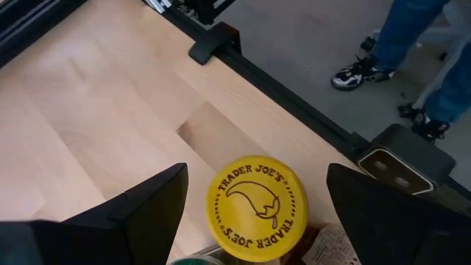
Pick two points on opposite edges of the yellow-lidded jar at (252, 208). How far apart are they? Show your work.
Real size ≈ 4.6 cm
Edges: (206, 208), (307, 208)
Size in the image = 307 - 206 = 101 px
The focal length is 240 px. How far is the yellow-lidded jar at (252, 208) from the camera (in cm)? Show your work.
Depth = focal length · real size / size in the image = 240 · 4.6 / 101 = 10.9 cm
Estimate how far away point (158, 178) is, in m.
0.087
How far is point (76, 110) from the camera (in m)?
0.273
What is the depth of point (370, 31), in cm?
117.4
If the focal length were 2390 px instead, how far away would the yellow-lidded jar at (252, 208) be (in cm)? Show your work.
Depth = focal length · real size / size in the image = 2390 · 4.6 / 101 = 108.9 cm
